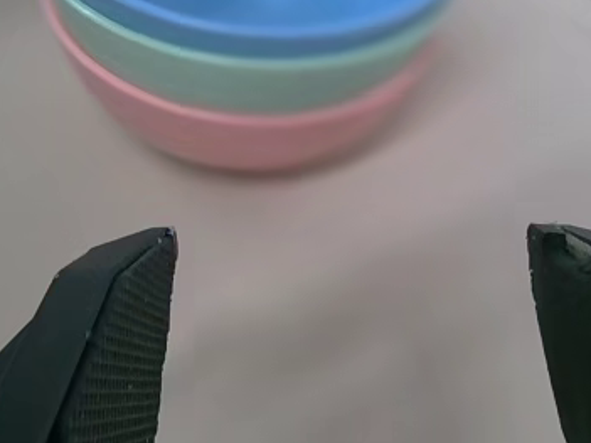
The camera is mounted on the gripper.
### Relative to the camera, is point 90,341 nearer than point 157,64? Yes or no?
Yes.

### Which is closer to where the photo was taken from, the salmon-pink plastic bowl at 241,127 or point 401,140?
The salmon-pink plastic bowl at 241,127.

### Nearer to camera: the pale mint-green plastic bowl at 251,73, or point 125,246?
Point 125,246.

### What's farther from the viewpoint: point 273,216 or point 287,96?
Point 273,216.

